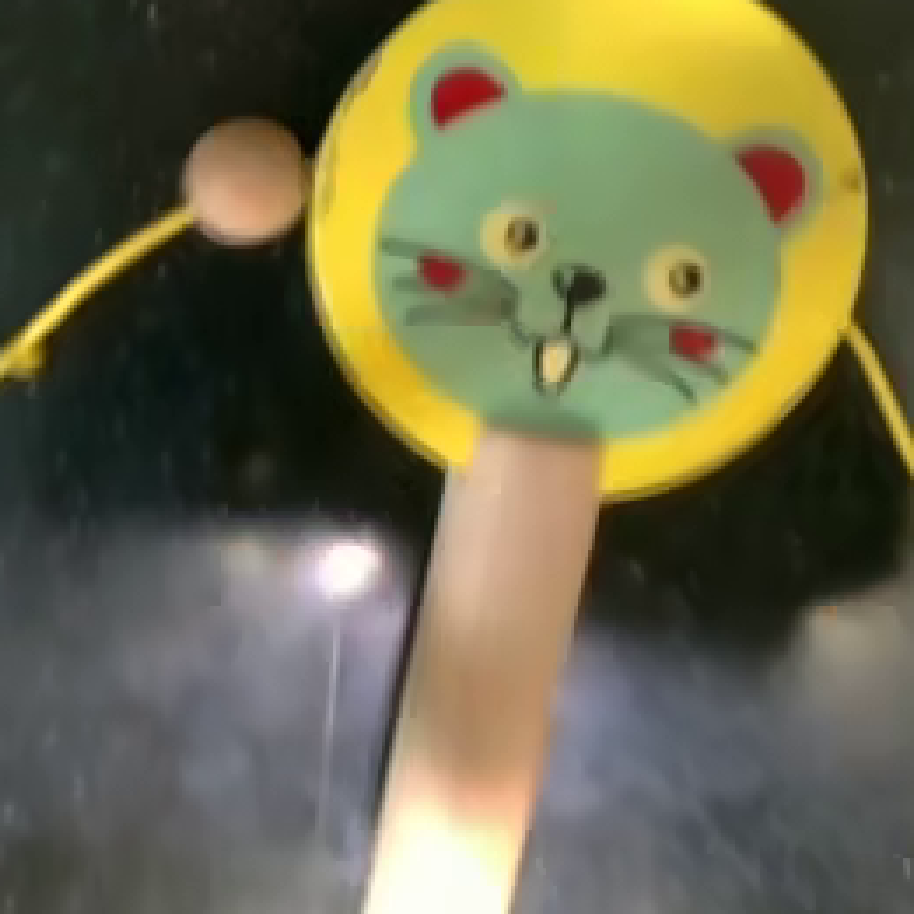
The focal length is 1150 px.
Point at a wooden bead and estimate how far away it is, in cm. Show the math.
Location: (243, 166)
Opposite edges: (183, 182), (306, 182)
Size in pixels = 306 - 183 = 123 px
True size ~ 1.2 cm
Distance from the camera = focal length * true size / size in pixels = 1150 * 1.2 / 123 = 11.2 cm
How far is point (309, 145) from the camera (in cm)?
11.9
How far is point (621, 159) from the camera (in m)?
0.10
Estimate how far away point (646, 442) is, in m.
0.11
